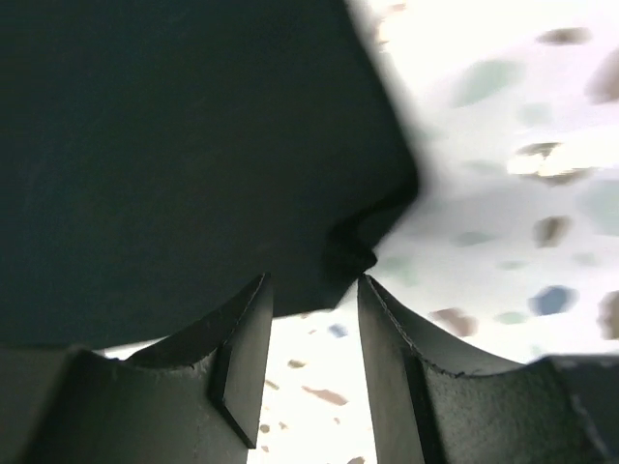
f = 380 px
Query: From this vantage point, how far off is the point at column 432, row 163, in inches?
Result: About 6.0 in
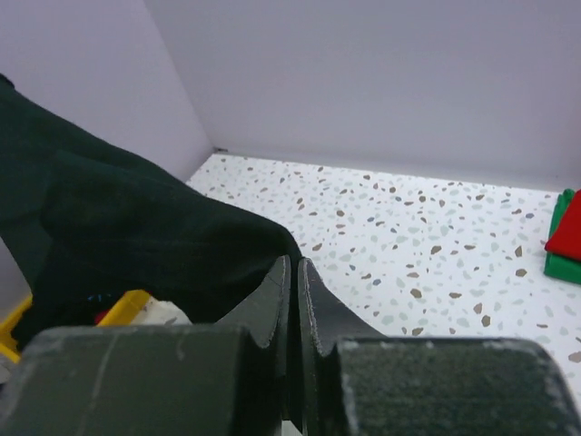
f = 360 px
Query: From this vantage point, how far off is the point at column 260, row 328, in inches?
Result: About 3.1 in
